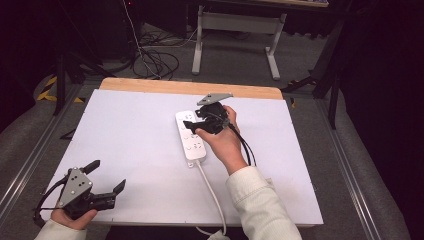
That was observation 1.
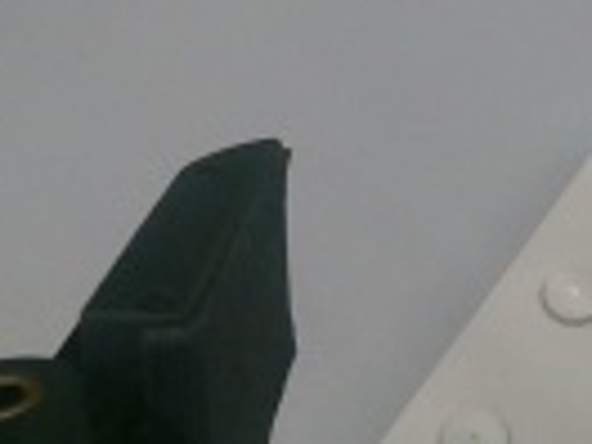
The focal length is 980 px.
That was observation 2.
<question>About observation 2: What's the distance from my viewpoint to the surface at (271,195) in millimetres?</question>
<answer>It's 94 mm away.</answer>
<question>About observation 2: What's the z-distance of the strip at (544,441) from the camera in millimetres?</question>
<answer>The strip at (544,441) sits about 208 mm away.</answer>
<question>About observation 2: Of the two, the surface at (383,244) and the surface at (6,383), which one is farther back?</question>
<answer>Probably the surface at (383,244).</answer>
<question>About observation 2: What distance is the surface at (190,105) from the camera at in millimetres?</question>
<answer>Maybe 311 mm.</answer>
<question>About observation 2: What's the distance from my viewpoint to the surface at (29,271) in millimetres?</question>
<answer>Roughly 284 mm from the viewpoint.</answer>
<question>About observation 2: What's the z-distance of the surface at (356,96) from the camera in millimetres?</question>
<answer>306 mm or so.</answer>
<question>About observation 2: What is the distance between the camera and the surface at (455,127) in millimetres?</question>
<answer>Roughly 295 mm from the viewpoint.</answer>
